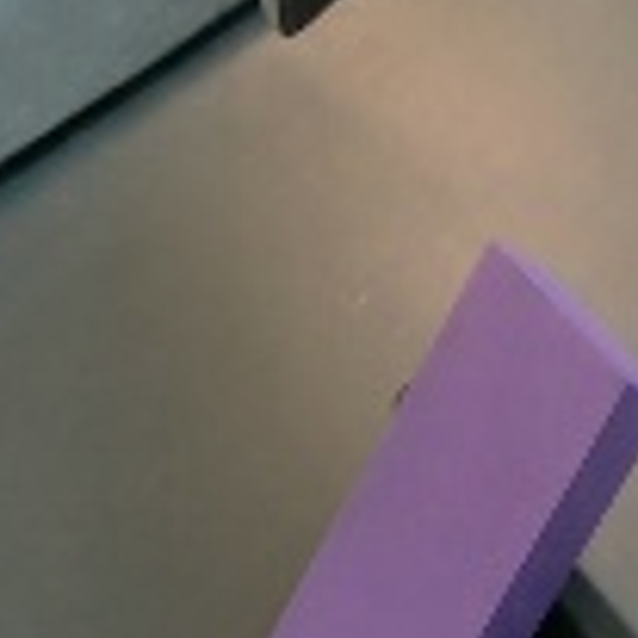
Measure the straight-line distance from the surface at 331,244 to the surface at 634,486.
10.2 centimeters
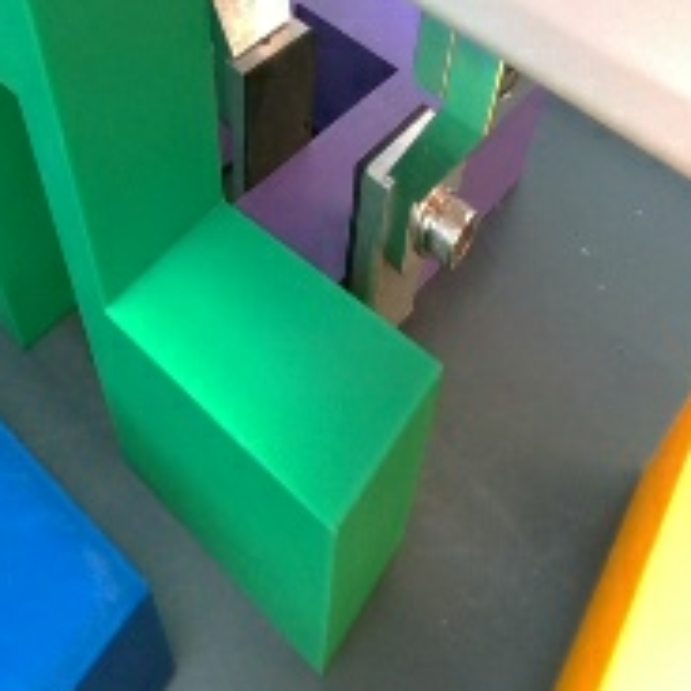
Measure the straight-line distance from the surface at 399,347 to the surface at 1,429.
7.3 centimeters
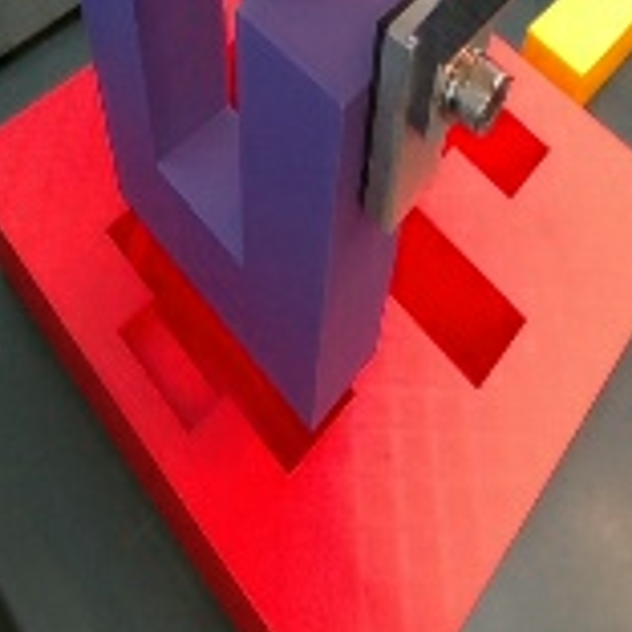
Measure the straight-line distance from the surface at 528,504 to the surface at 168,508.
12.8 centimeters
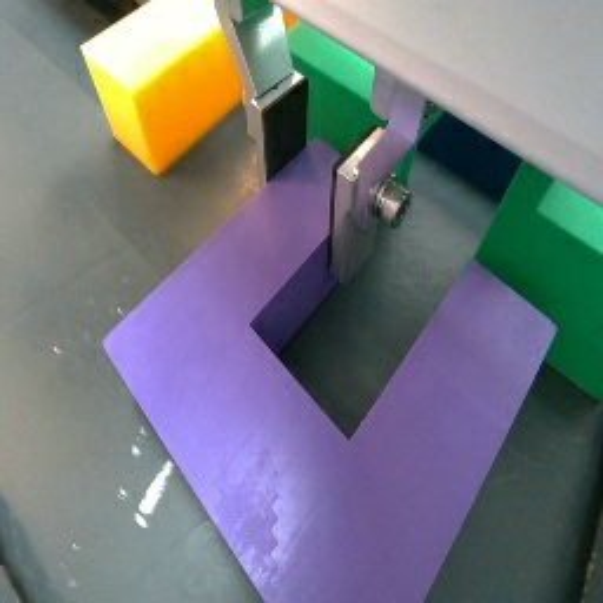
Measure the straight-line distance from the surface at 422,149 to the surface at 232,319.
12.7 centimeters
